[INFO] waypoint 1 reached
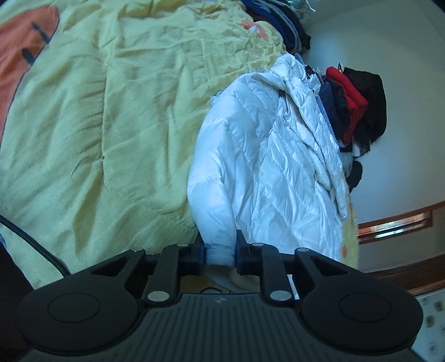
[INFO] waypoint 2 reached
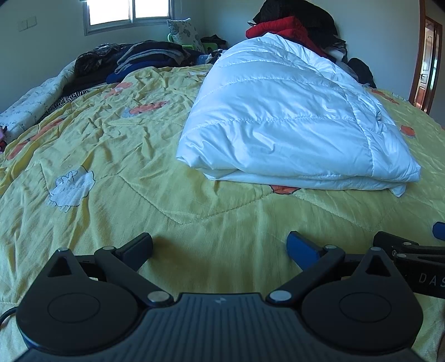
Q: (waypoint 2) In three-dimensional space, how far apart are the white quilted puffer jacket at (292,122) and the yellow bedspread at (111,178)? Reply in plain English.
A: The estimated distance from the yellow bedspread at (111,178) to the white quilted puffer jacket at (292,122) is 18.1 cm.
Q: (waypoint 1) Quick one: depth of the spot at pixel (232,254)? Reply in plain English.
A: Along the camera's viewing axis, the spot at pixel (232,254) is 12.0 cm out.
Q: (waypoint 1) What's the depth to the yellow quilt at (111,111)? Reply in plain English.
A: The distance from the camera to the yellow quilt at (111,111) is 11.7 cm.
